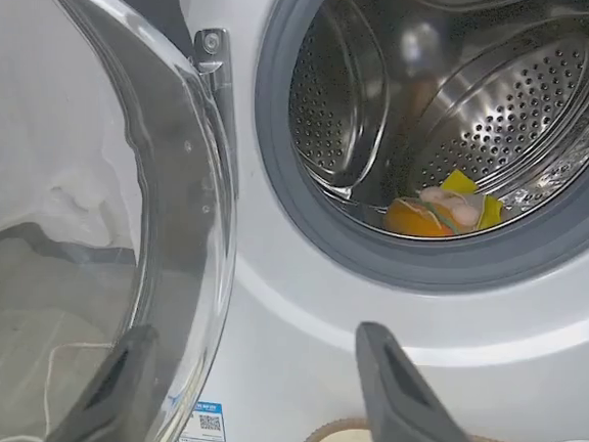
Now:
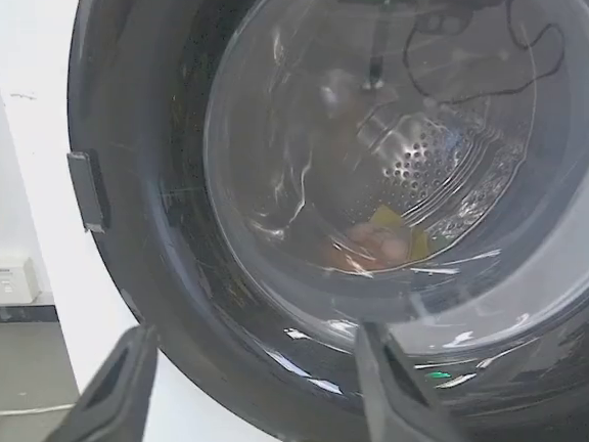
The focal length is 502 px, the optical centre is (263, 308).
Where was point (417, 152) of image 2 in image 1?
[501, 116]
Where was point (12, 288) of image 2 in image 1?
[89, 227]
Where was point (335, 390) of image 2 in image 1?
hidden
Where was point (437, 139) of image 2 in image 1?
[524, 102]
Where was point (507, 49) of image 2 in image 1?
out of view
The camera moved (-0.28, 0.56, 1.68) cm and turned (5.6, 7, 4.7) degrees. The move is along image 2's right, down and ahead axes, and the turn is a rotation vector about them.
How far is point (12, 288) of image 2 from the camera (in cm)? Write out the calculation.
Match in image 1: (89, 227)
Lens distortion: small
Without the rotation = (89, 227) rotated by (-5.6, -7, -4.7) degrees = (15, 291)
Disparity in x = 15 - 12 = 3 px, too small to triangulate
Estimated depth ≈ 109.3 cm
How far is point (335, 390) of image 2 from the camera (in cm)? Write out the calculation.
Match in image 1: hidden, so can't triangulate
Estimated depth ≈ 45.3 cm
